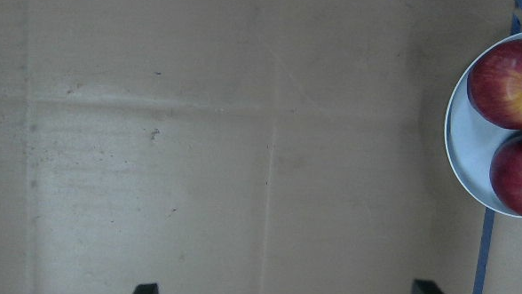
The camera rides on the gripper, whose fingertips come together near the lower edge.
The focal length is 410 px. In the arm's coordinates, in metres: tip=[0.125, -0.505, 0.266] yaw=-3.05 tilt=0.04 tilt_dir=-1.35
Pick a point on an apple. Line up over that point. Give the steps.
Apple: at (502, 76)
Going straight down, the gripper lands at: (267, 184)
Error right in the image ≈ 0.198 m
Error up in the image ≈ 0.098 m
Image right, in the arm's axes = (cos(yaw), sin(yaw)) = (cos(-3.05), sin(-3.05)) = (-0.996, -0.091)
Image up, in the arm's axes = (-sin(yaw), cos(yaw)) = (0.091, -0.996)
Move = error right * image right + error up * image up = 0.198 * (-0.996, -0.091) + 0.098 * (0.091, -0.996) = (-0.188, -0.116) m
New position = tip + move = (0.125, -0.505) + (-0.188, -0.116) = (-0.063, -0.621) m
Length of the move = sqrt((-0.188)^2 + (-0.116)^2) = 0.221 m
Lined up before moving (within 0.02 m)? 0.221 >= 0.02, so no
